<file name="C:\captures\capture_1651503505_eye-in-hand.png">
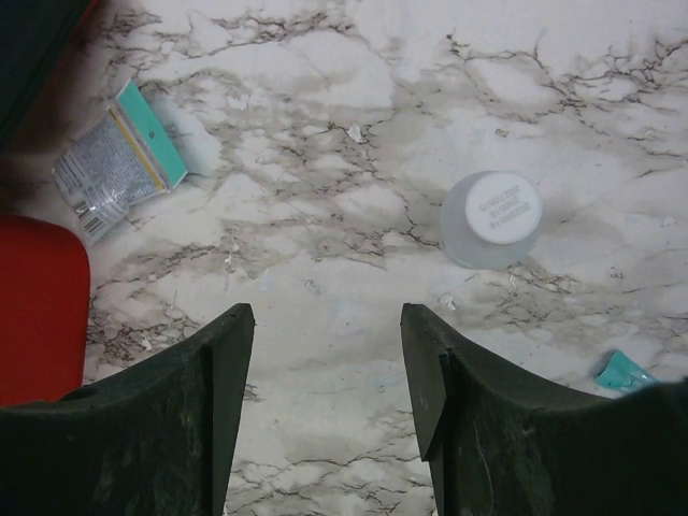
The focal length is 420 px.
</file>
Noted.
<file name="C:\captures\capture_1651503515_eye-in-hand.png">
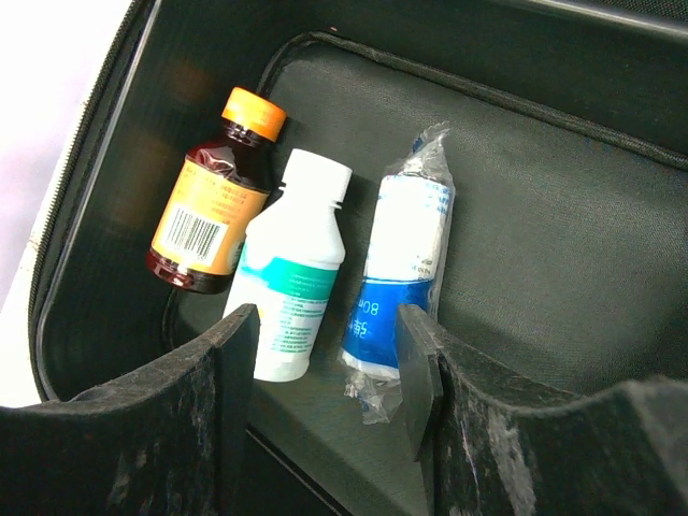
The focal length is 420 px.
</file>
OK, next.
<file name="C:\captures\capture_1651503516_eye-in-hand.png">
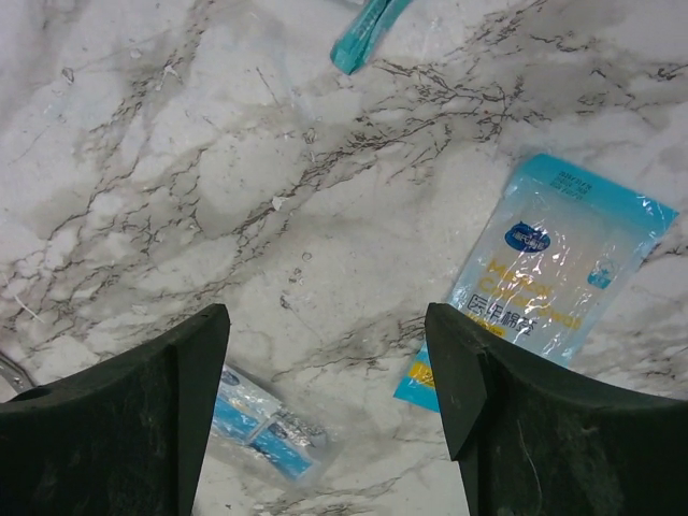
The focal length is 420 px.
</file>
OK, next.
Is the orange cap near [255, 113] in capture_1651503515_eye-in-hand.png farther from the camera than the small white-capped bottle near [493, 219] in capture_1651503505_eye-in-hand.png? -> Yep
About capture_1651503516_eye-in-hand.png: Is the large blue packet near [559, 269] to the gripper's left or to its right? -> Right
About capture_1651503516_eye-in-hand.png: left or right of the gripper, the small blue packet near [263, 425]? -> Left
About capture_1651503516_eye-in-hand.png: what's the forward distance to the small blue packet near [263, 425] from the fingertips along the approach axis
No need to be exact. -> 2 cm
